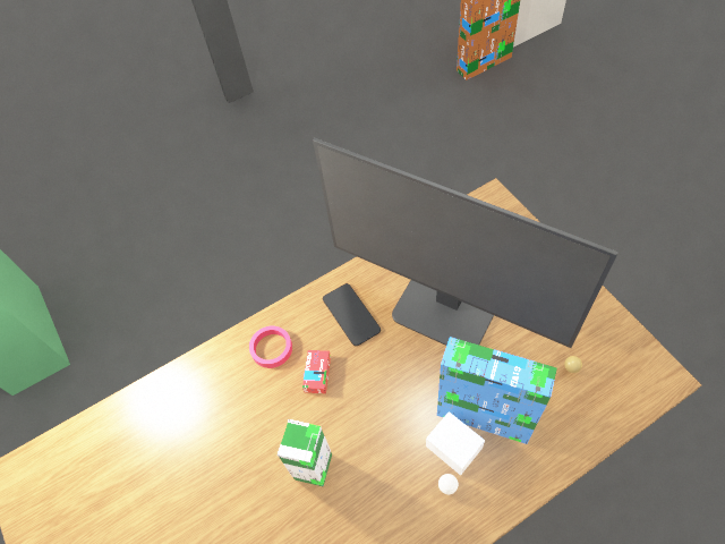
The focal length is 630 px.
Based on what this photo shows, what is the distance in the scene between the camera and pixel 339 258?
2.615 meters

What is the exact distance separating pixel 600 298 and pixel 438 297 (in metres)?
0.391

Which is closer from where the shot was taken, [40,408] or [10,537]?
[10,537]

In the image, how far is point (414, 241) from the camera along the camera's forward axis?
4.323 ft

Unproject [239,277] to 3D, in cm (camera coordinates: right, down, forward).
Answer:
(-50.4, 2.1, 260.4)

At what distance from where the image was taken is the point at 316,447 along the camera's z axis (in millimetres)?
1176

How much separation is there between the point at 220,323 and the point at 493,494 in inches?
59.04

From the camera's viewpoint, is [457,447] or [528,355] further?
[528,355]

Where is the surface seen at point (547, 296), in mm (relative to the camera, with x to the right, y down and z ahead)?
(365, 48, 1225)

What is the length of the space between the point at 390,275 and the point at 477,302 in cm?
26.4

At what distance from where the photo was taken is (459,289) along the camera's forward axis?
1380mm

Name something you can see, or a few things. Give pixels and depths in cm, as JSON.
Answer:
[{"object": "ball", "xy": [448, 484], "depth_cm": 125.0}, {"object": "box", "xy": [305, 452], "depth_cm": 115.3}]

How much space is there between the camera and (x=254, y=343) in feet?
4.820

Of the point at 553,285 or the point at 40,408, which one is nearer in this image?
the point at 553,285

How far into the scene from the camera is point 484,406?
4.009 feet

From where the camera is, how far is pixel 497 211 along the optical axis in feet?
3.593

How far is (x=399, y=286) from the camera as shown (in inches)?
60.80

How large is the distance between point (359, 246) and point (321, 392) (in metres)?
0.343
